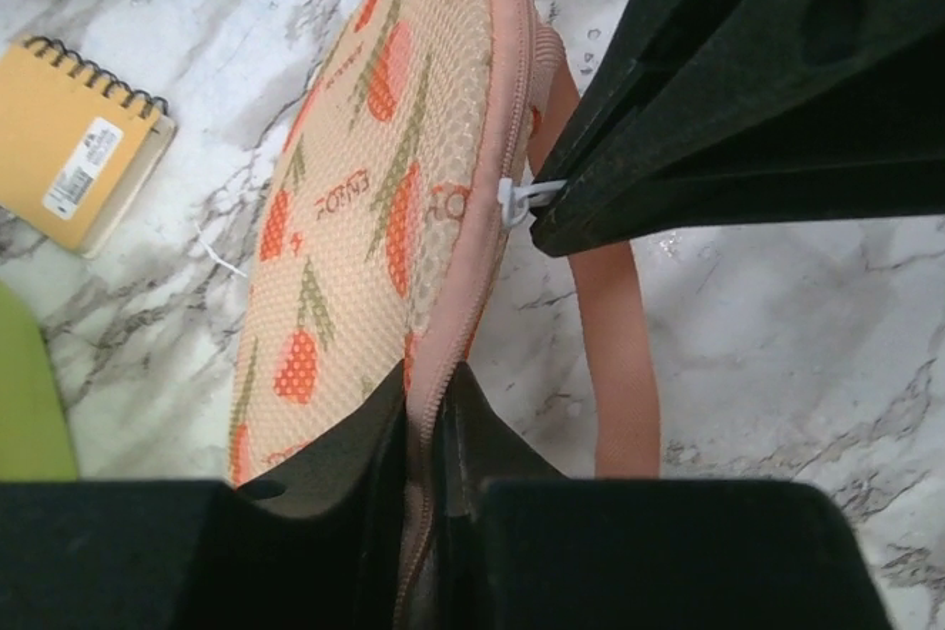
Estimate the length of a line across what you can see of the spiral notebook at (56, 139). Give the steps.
Real span ≈ 8.3 cm
Edge pixels: (10, 212), (102, 69)
Apparent span = √((102 − 10)² + (212 − 69)²) = 170 px
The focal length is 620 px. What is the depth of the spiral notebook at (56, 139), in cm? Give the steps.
Distance = focal length × real span ÷ apparent span = 620 × 8.3 ÷ 170 = 30.3 cm
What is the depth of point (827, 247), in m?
0.243
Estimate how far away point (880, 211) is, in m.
0.107
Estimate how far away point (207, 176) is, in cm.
29.5
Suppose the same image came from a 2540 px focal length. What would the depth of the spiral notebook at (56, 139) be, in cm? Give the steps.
Distance = focal length × real span ÷ apparent span = 2540 × 8.3 ÷ 170 = 124.0 cm
